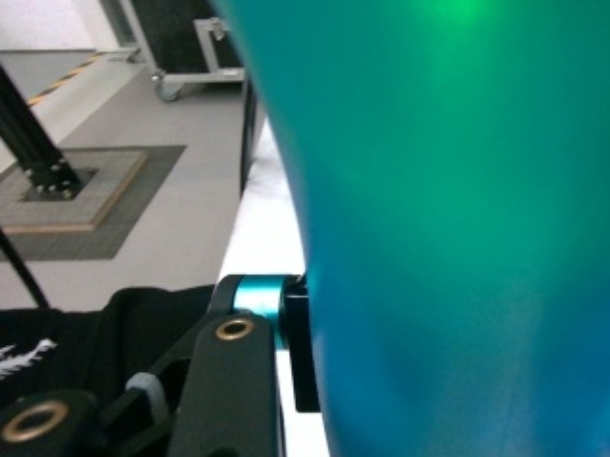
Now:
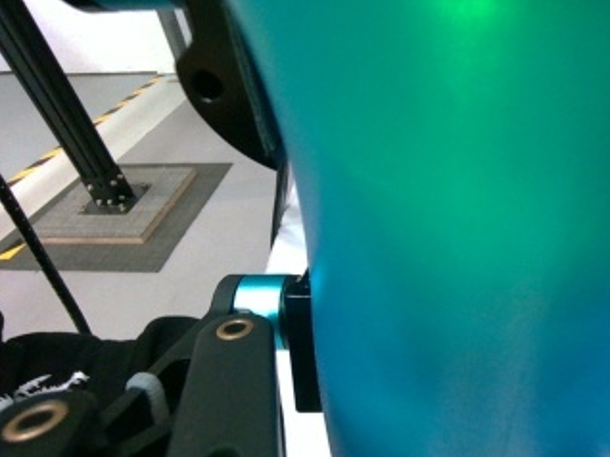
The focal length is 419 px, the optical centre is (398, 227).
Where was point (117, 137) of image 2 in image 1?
[56, 119]
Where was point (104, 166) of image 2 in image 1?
[44, 150]
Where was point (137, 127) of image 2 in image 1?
[77, 109]
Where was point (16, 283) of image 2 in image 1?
out of view
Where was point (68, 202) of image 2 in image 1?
[4, 190]
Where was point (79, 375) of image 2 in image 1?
[46, 342]
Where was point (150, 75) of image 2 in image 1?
[88, 53]
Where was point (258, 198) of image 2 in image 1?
[217, 181]
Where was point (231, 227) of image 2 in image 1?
[188, 211]
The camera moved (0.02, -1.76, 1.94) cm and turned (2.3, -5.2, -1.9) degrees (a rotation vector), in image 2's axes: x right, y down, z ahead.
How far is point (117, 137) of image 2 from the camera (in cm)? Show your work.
Same point in image 1: (56, 119)
Lens distortion: small
With the camera's turn undone = (56, 119) rotated by (-2.3, 5.2, 1.9) degrees = (121, 133)
Disparity in x = 121 - 117 = 4 px, too small to triangulate
Depth by eye ≈ 202.6 cm
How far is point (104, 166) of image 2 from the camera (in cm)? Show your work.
Same point in image 1: (44, 150)
Lens distortion: small
With the camera's turn undone = (44, 150) rotated by (-2.3, 5.2, 1.9) degrees = (109, 162)
Disparity in x = 109 - 104 = 5 px, too small to triangulate
Depth by eye ≈ 140.5 cm
